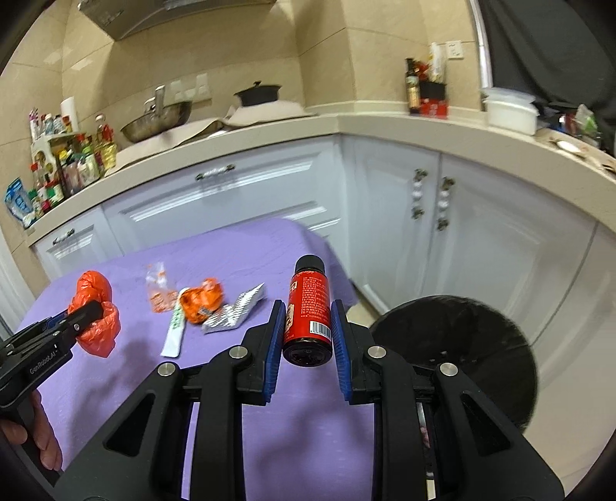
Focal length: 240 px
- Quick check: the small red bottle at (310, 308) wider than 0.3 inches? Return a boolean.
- true
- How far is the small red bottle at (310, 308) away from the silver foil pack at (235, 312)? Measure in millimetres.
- About 151 millimetres, straight-line.
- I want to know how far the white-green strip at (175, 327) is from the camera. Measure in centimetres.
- 22.7 centimetres, roughly.
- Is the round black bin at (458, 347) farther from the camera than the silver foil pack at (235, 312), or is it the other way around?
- The more distant is the round black bin.
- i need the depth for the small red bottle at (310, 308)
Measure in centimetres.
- Maybe 11.3 centimetres.
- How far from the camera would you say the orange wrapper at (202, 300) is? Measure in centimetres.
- Approximately 23.1 centimetres.
